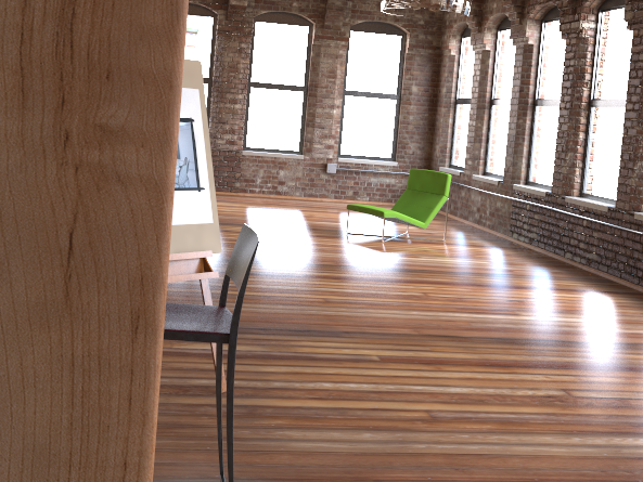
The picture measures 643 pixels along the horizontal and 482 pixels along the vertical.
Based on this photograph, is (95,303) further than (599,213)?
No

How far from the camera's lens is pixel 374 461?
3.88 m

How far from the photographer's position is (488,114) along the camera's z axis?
13048 millimetres

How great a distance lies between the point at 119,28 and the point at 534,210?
416 inches

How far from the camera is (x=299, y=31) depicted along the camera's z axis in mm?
14598

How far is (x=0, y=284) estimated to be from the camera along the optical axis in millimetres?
871

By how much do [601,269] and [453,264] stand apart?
1462mm

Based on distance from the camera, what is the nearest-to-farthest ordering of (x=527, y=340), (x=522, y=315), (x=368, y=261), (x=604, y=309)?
1. (x=527, y=340)
2. (x=522, y=315)
3. (x=604, y=309)
4. (x=368, y=261)

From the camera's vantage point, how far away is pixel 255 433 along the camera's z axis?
161 inches

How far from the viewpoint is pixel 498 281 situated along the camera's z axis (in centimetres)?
859

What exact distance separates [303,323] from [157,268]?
5362 millimetres

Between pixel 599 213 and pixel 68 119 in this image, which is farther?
pixel 599 213

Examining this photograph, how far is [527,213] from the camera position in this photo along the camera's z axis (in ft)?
37.0

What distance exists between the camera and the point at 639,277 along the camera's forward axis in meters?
8.77

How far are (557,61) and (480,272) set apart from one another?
11.2 feet

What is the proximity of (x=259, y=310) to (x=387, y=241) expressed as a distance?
434 cm

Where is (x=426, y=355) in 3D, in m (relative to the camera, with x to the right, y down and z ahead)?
(0.61, 0.66, 5.66)

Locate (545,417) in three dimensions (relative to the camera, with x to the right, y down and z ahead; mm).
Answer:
(1069, 838, 4665)

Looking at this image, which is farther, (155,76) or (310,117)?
(310,117)

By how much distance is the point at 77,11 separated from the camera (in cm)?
85

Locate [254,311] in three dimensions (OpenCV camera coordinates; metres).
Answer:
(-0.45, 0.47, 6.47)

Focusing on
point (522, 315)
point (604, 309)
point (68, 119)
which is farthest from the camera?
point (604, 309)

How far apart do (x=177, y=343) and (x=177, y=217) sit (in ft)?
3.96
